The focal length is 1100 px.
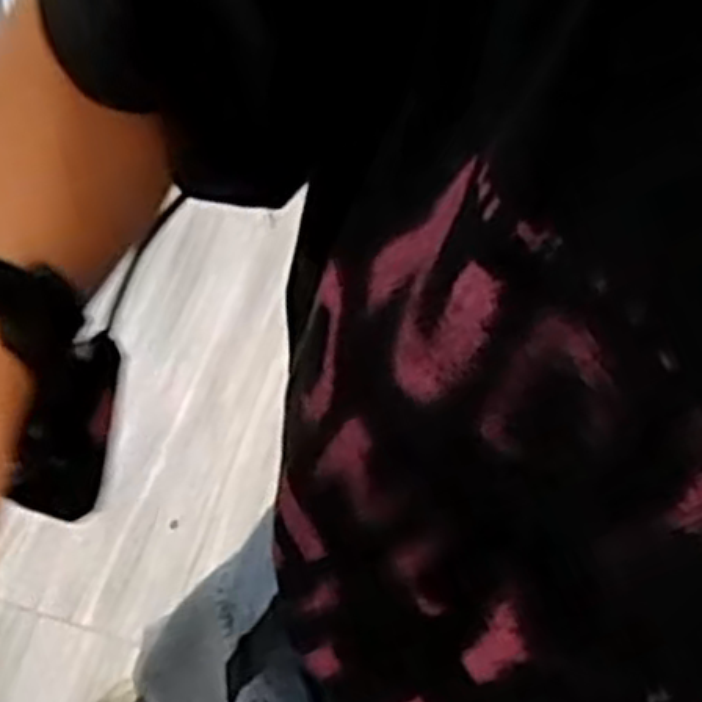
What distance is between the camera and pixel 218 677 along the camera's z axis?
2.805 feet

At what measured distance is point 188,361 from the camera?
1710 mm

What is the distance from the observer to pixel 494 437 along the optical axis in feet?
1.025

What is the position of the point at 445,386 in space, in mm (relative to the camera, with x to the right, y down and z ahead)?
(26, 10, 315)

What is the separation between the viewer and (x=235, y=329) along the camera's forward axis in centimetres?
174.1

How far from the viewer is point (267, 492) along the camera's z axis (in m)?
1.618

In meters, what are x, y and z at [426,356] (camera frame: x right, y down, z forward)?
(0.021, 0.002, 0.315)

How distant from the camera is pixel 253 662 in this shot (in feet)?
2.144

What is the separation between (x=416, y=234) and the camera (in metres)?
0.323

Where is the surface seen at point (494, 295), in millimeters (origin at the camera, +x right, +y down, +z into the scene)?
(37, -14, 292)

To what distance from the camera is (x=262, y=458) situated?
5.422 feet

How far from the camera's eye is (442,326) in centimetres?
30.7
